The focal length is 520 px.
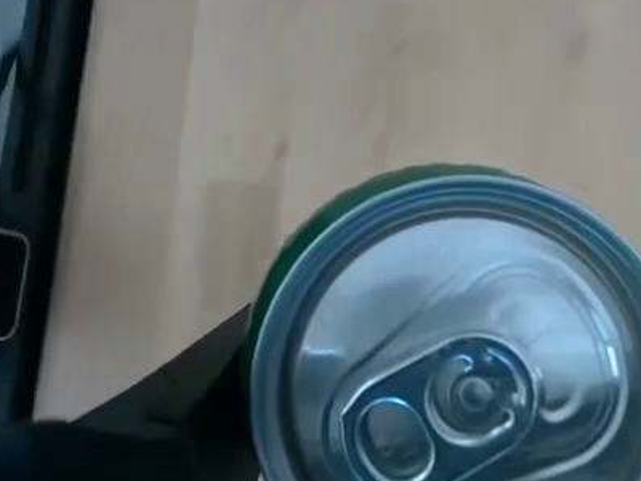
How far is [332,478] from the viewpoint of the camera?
2.58 inches

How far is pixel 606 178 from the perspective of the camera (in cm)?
24.6

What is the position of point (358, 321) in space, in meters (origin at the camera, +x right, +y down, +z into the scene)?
(0.005, 0.011, 0.068)

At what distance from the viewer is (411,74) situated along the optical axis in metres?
0.258

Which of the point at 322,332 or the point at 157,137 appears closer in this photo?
the point at 322,332

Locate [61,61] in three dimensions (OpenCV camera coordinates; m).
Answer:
(-0.122, -0.085, 0.264)

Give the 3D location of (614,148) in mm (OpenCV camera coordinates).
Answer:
(150, -47, 248)

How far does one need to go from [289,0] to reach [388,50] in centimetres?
5.6

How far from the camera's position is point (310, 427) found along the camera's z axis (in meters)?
0.067

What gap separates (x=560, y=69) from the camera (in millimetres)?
255

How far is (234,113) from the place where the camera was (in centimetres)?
26.1

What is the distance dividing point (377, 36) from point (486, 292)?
0.225m

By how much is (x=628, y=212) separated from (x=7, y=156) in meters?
0.298

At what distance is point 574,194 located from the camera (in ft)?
0.807

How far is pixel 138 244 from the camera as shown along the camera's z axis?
25.5 cm

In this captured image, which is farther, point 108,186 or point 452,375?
point 108,186

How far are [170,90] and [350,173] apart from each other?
0.317 ft

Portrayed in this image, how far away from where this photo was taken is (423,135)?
0.833ft

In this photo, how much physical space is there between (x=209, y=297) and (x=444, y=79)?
157 millimetres

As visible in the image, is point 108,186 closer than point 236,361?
No

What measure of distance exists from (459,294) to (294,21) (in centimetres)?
23.3
